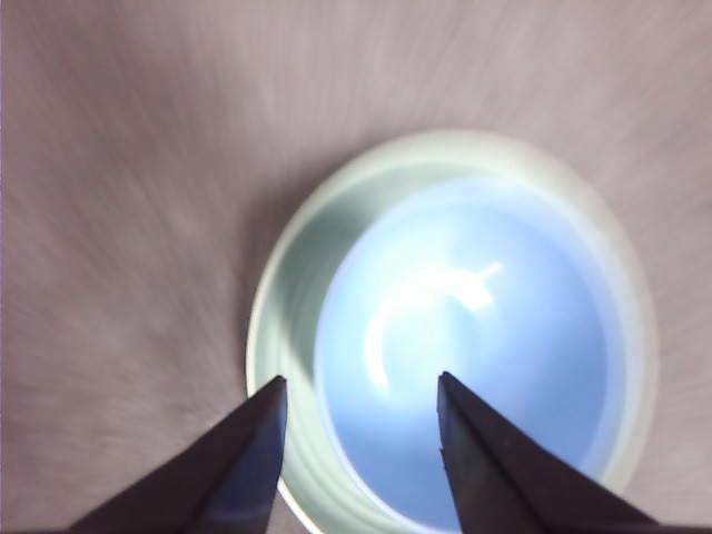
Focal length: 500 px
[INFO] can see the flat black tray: false
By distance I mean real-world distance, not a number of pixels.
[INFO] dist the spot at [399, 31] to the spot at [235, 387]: 21.9 cm
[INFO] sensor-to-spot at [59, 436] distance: 22.2 cm
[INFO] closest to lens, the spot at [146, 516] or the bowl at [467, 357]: the spot at [146, 516]
